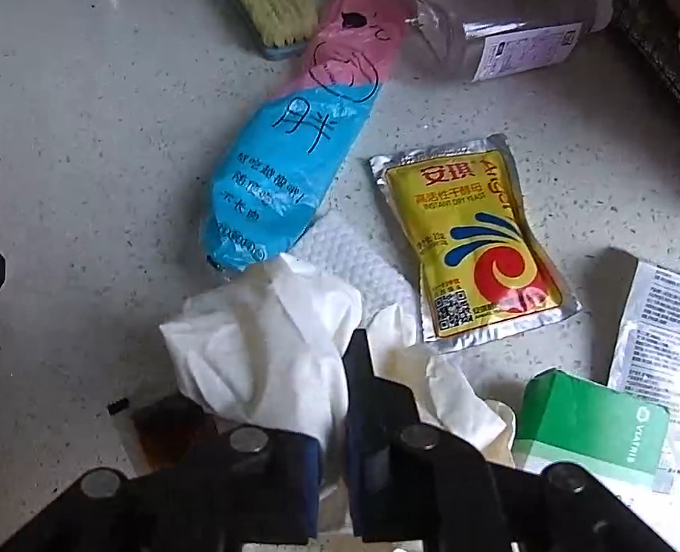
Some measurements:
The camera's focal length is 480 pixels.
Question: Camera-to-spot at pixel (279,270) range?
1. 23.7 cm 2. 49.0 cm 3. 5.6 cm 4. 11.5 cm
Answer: 4

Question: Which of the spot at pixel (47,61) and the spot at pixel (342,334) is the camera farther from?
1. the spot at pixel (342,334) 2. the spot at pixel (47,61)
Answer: 2

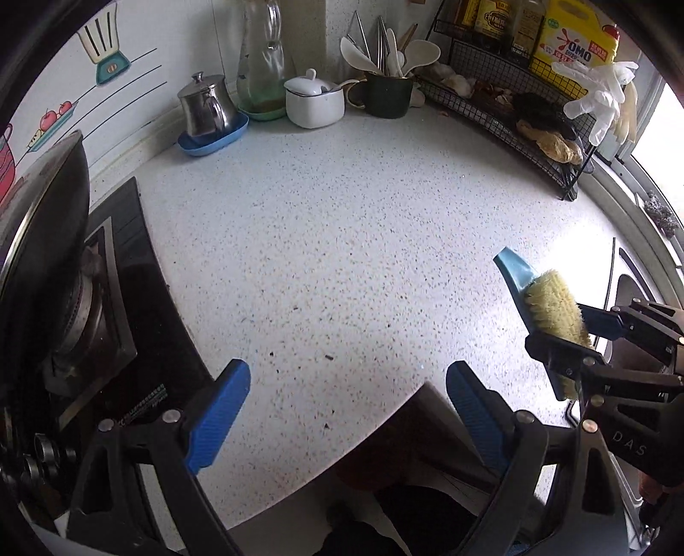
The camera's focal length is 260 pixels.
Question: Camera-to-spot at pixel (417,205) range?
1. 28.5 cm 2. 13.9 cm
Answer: 1

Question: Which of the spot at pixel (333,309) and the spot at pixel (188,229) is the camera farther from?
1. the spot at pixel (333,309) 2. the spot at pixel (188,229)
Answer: 2

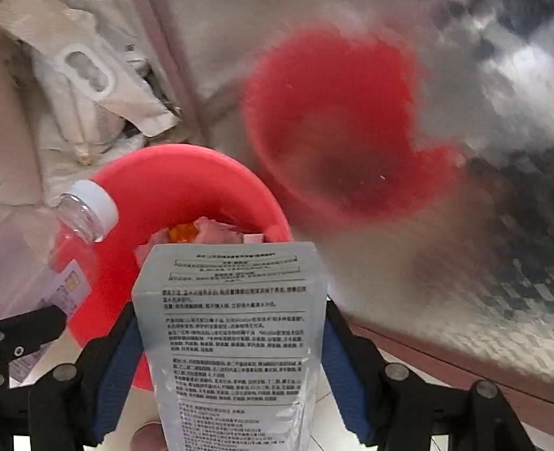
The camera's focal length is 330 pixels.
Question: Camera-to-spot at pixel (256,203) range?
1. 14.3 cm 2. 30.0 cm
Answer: 2

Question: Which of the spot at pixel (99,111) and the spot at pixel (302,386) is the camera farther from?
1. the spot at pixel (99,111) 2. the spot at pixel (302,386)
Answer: 1

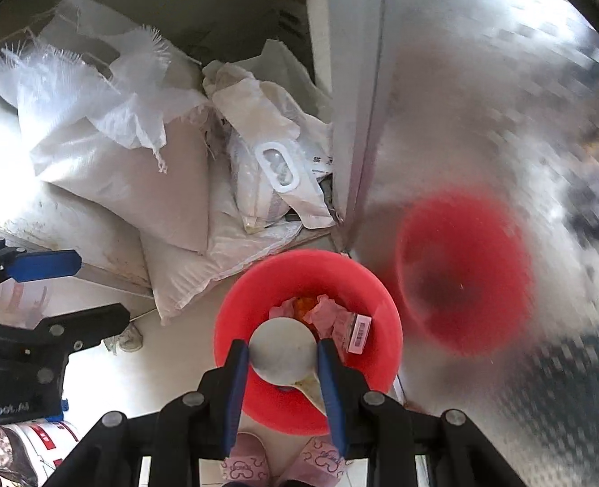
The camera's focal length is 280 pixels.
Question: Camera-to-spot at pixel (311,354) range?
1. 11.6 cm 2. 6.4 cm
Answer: 1

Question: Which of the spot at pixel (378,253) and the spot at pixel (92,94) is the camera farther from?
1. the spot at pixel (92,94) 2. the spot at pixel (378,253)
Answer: 2

